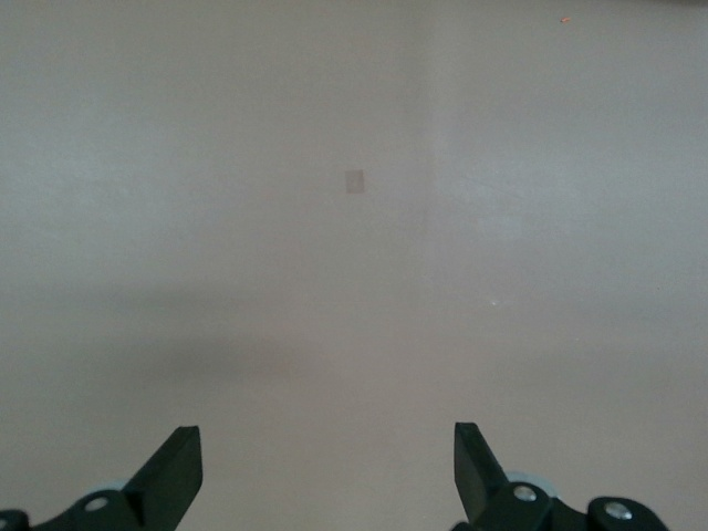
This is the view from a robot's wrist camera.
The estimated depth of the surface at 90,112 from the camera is 539mm.
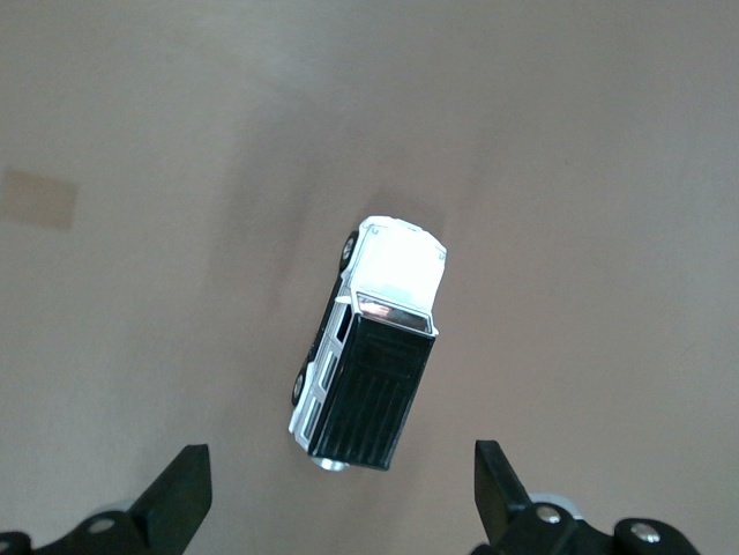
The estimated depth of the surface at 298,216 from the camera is 242mm.
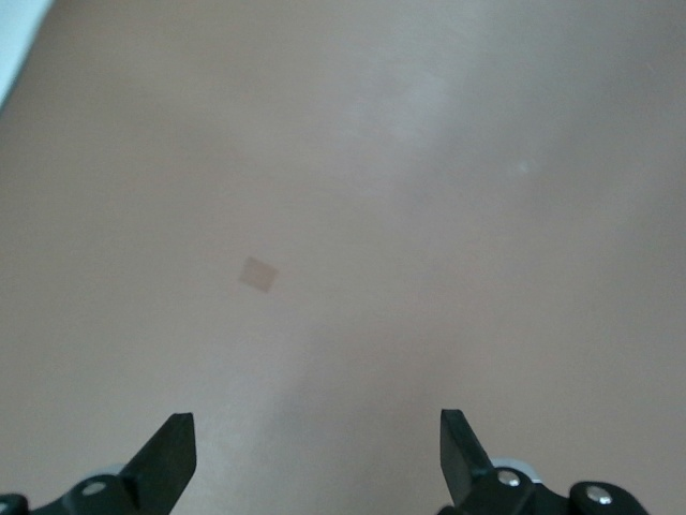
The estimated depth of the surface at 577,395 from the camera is 353mm.
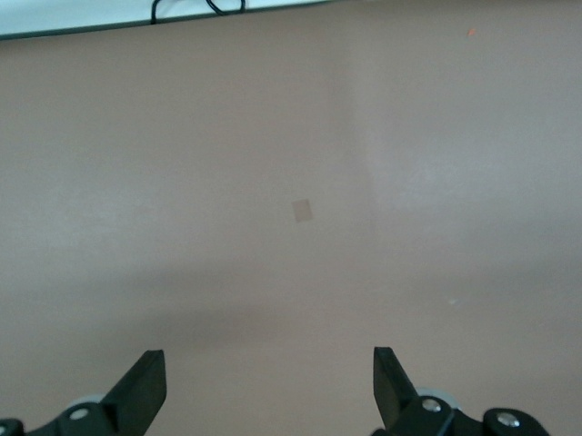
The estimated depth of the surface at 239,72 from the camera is 490mm.
